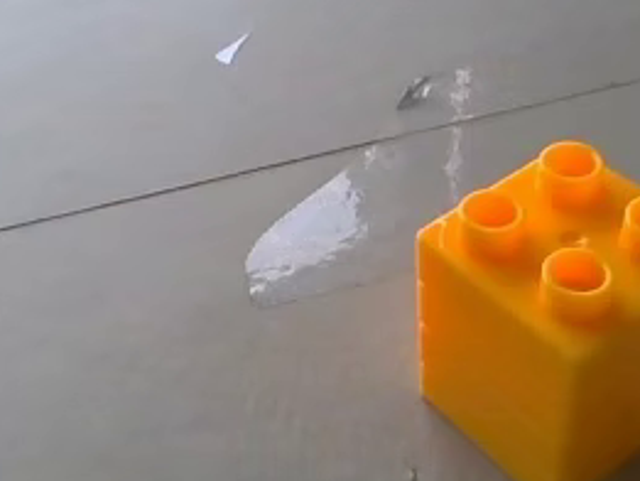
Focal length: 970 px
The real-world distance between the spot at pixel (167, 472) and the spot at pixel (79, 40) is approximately 15.1 centimeters.
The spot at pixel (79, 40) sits 26.9 centimeters from the camera.
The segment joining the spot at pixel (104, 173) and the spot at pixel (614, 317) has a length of 13.4 centimeters.
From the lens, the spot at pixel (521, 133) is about 21.7 centimeters away.
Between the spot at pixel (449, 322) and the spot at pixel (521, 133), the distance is 8.6 centimeters.
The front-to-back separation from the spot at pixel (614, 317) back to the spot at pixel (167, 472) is 3.6 centimeters.
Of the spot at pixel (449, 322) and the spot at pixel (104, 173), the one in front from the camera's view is the spot at pixel (449, 322).
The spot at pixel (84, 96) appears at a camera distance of 24.8 centimeters.
